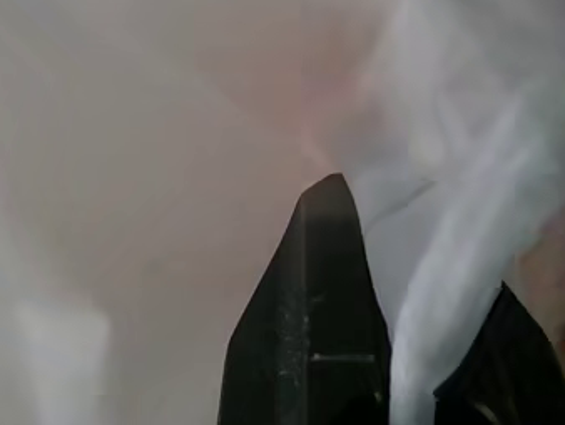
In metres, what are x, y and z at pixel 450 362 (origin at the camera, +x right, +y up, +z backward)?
(0.016, -0.014, -0.062)

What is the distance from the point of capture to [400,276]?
0.066 metres

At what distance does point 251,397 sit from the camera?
0.062m

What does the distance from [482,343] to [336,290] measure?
0.015m

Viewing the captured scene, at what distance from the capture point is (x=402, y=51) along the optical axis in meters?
0.100

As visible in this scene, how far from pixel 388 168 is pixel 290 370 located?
0.031m

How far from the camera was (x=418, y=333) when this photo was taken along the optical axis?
6.3 cm

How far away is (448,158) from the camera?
75 millimetres

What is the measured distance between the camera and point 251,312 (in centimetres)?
7.0

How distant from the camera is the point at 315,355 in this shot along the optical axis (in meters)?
0.062

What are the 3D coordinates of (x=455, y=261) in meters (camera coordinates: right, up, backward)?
(0.017, -0.005, -0.065)

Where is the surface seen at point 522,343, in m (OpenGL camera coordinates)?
(0.023, -0.013, -0.064)

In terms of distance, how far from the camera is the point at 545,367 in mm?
63

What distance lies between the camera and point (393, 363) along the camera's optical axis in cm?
6.2
